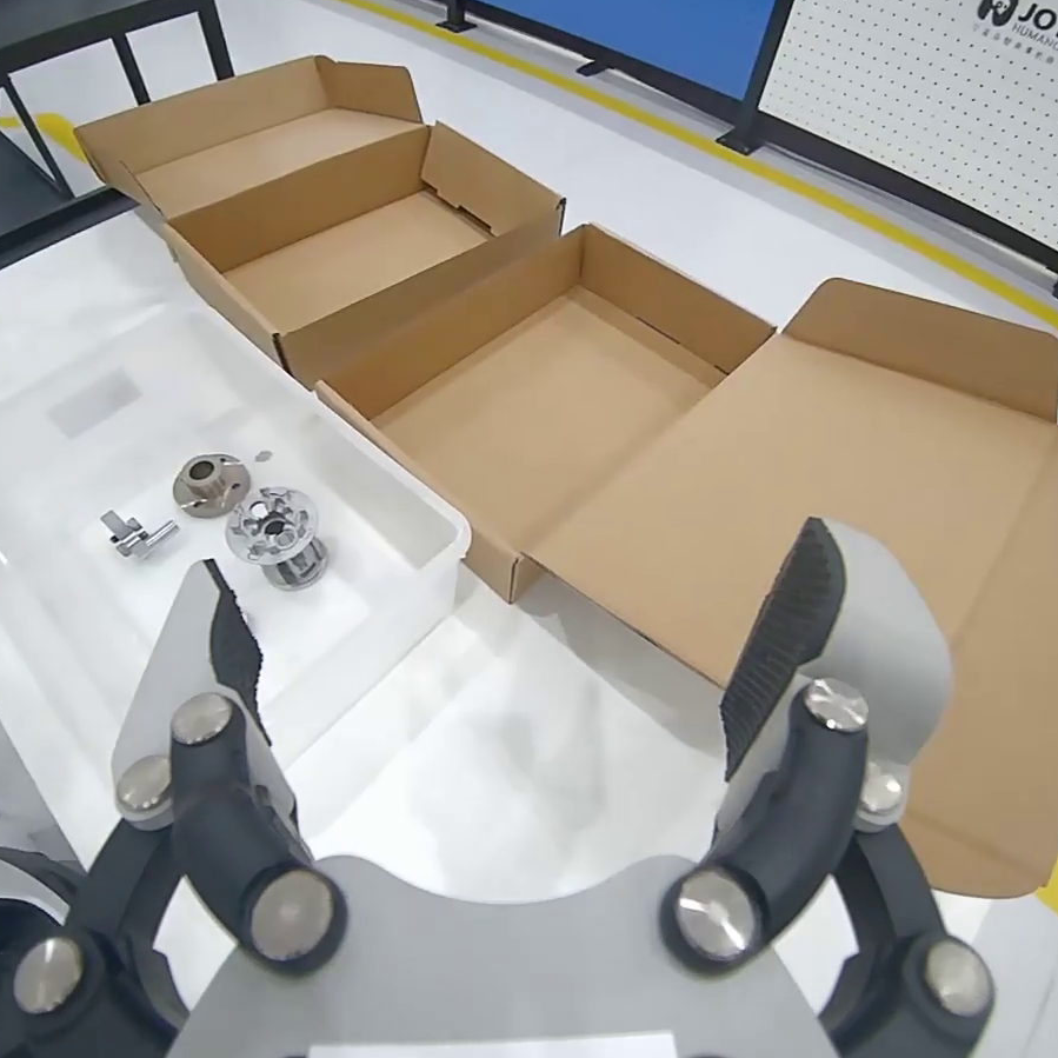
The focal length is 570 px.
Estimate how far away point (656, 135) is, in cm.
164.7
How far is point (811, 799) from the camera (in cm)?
6.9
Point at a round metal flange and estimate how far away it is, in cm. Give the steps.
Pixel: (211, 487)
Edges: (172, 486), (250, 486)
Apparent size = 250 − 172 = 78 px
Real size ≈ 5.6 cm
Distance = focal length × real size ÷ apparent size = 570 × 5.6 ÷ 78 = 40.9 cm
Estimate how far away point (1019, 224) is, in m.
1.348
